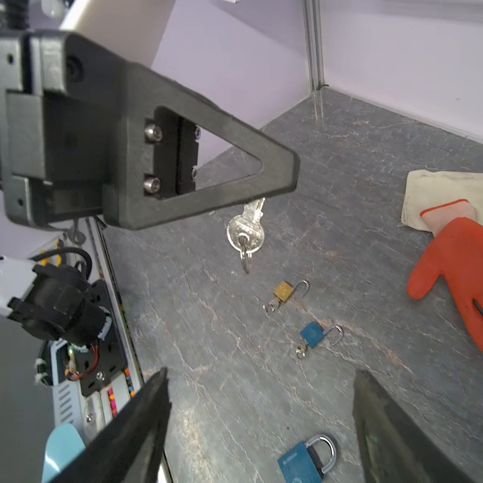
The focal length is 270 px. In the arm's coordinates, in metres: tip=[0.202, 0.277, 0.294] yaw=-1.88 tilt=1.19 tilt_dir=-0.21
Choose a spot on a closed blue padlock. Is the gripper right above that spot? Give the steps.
Closed blue padlock: at (305, 459)
Spot straight below the gripper: (319, 451)
Gap right in the image ≈ -0.016 m
Gap up in the image ≈ -0.007 m
Image right, in the arm's axes = (cos(yaw), sin(yaw)) = (cos(-1.88), sin(-1.88)) = (-0.304, -0.953)
Image up, in the arm's axes = (-sin(yaw), cos(yaw)) = (0.953, -0.304)
Move = gap right × image right + gap up × image up = -0.016 × (-0.304, -0.953) + (-0.007) × (0.953, -0.304) = (-0.002, 0.017) m
New position = tip + move = (0.202, 0.277) + (-0.002, 0.017) = (0.200, 0.294) m
Distance to move = √((-0.002)² + 0.017²) = 0.017 m
Lined up (within 0.02 m)? 0.017 < 0.02, so yes
